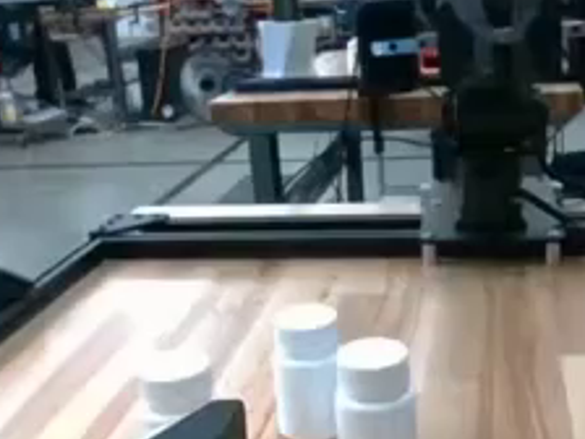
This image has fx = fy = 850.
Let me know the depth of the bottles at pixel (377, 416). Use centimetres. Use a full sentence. The bottles at pixel (377, 416) has a depth from the camera of 40.4 cm.
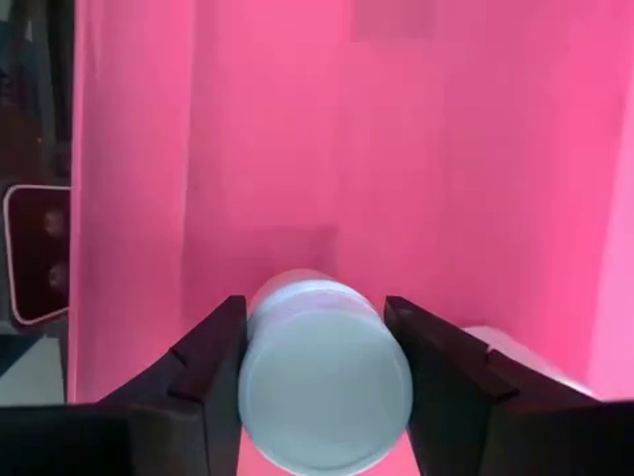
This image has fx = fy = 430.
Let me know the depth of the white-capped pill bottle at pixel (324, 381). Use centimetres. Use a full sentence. The white-capped pill bottle at pixel (324, 381) has a depth from the camera of 8.1 cm.
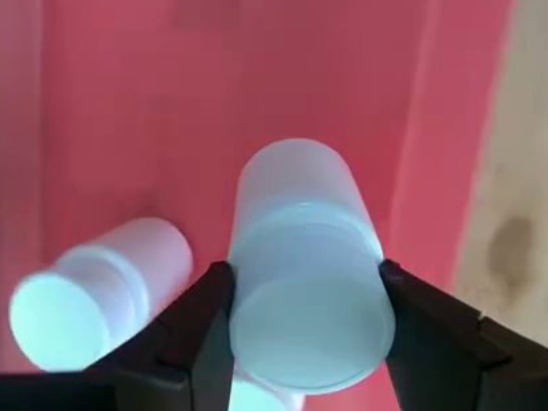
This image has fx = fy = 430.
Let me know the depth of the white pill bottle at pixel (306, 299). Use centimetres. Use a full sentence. The white pill bottle at pixel (306, 299) has a depth from the camera of 8.6 cm.
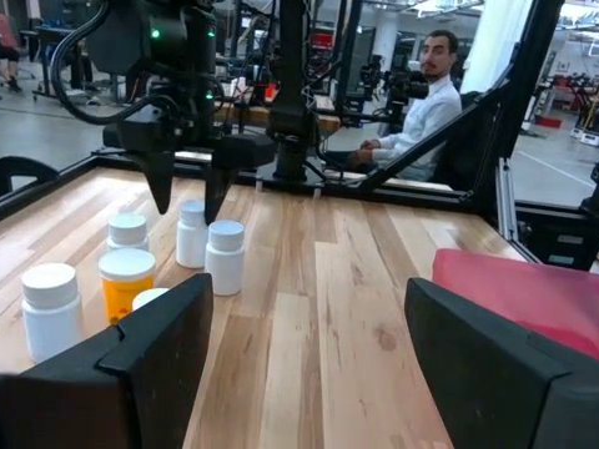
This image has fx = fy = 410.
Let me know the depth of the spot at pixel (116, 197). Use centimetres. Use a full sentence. The spot at pixel (116, 197) has a depth from the camera of 62.2 cm.
